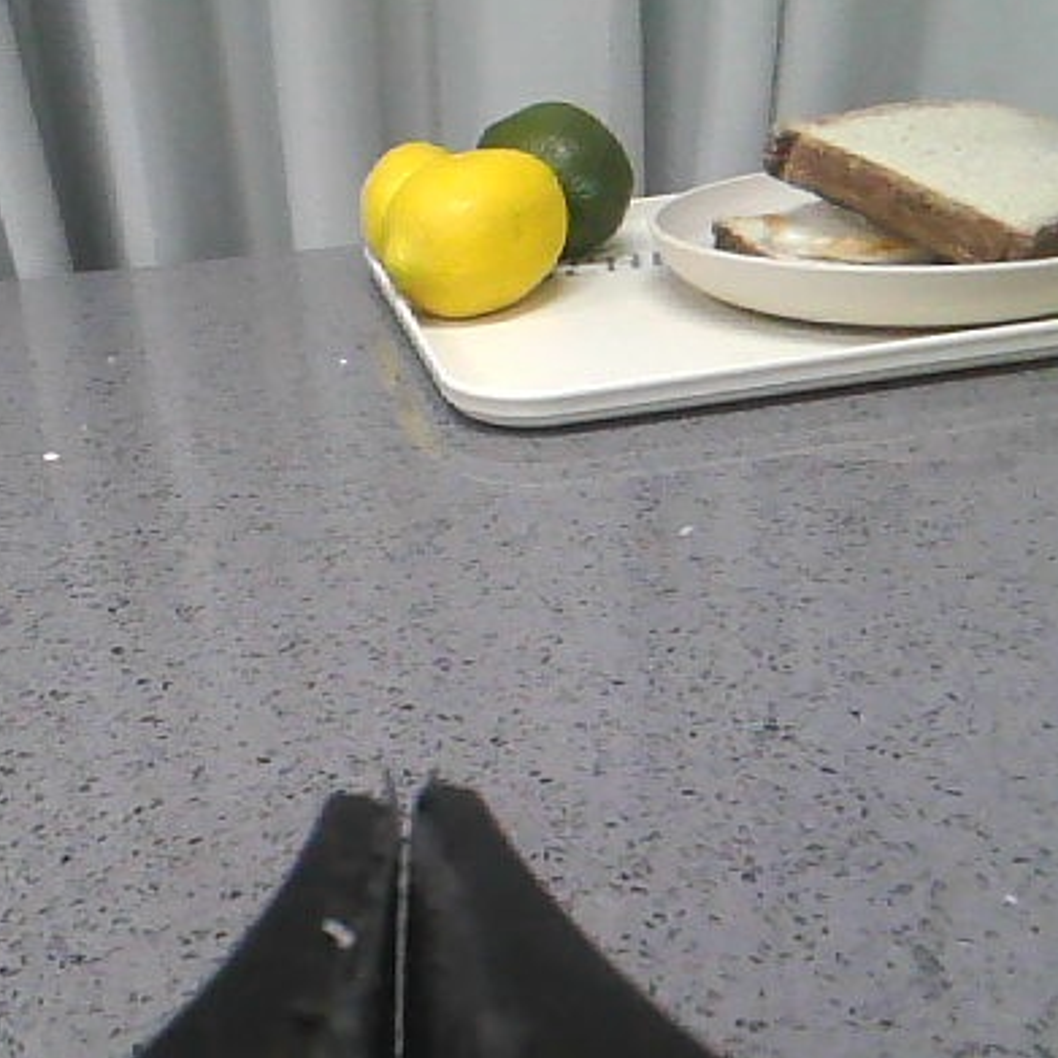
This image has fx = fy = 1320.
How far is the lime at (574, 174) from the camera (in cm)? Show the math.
Physical size ≈ 6.9 cm
Endpoints: (524, 109), (616, 230)
Apparent size = sqrt((616 - 524)^2 + (230 - 109)^2) = 152 px
Depth = focal length * physical size / apparent size = 1320 * 6.9 / 152 = 59.9 cm
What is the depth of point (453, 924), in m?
0.09
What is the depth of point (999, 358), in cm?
43.3
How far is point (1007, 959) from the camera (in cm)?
20.2
